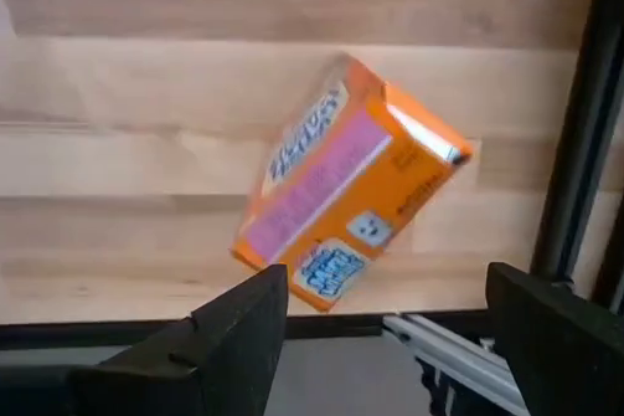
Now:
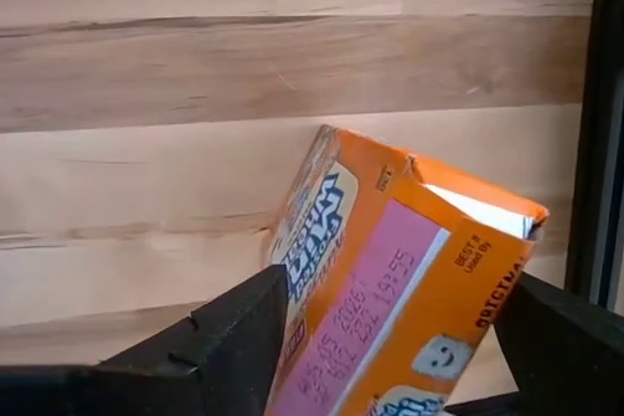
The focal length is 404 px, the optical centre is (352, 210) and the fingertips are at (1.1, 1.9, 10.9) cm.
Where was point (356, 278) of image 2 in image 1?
[327, 159]
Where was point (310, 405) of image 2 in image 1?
[273, 236]
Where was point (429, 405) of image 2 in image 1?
[353, 260]
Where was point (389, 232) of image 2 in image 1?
[356, 131]
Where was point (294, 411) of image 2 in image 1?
[262, 238]
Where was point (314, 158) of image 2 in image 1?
[327, 77]
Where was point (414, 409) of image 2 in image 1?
[342, 259]
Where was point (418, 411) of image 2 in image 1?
[345, 262]
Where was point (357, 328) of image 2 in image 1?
[317, 192]
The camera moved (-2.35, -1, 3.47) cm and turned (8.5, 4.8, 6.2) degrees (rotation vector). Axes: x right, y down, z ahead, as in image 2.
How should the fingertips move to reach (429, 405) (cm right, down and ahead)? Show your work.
Match in image 1: (353, 260)
Lens distortion: small
Corrected for the turn = (353, 260) rotated by (-8.5, -4.8, -6.2) degrees = (328, 324)
Shift in x = 328 − 429 = -101 px
Pixels from centre = 328 − 352 = -24 px
Depth = (focal length × move right − pixels from centre × move ahead) / shift = (404 × (-2.35) − (-24) × 3.47) / (-101) = (-949.4 − (-83.28)) / (-101) = -866.12 / (-101) = 8.6 cm
Right of the camera = (x − centre x) × depth / focal length = (429 − 352) × 8.6 / 404 = 1.6 cm
Down from the camera = (y − centre y) × depth / focal length = (405 − 210) × 8.6 / 404 = 4.2 cm
Offset = (right, down, depth) − fingertips = (1.6, 4.2, 8.6) − (1.1, 1.9, 10.9) = (0.5, 2.3, -2.3) cm
If I closed now, would that point be between the fingertips? maybe
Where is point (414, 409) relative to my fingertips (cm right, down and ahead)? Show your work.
Match in image 1: (342, 259)
Lens distortion: small
Corrected for the turn = (342, 259) rotated by (-8.5, -4.8, -6.2) degrees = (316, 324)
Shift in x = 316 − 414 = -98 px
Pixels from centre = 316 − 352 = -36 px
Depth = (focal length × move right − pixels from centre × move ahead) / shift = (404 × (-2.35) − (-36) × 3.47) / (-98) = (-949.4 − (-124.92)) / (-98) = -824.48 / (-98) = 8.4 cm
Right of the camera = (x − centre x) × depth / focal length = (414 − 352) × 8.4 / 404 = 1.3 cm
Down from the camera = (y − centre y) × depth / focal length = (409 − 210) × 8.4 / 404 = 4.1 cm
Offset = (right, down, depth) − fingertips = (1.3, 4.1, 8.4) − (1.1, 1.9, 10.9) = (0.2, 2.2, -2.5) cm
If I closed now, would that point be between the fingertips? maybe
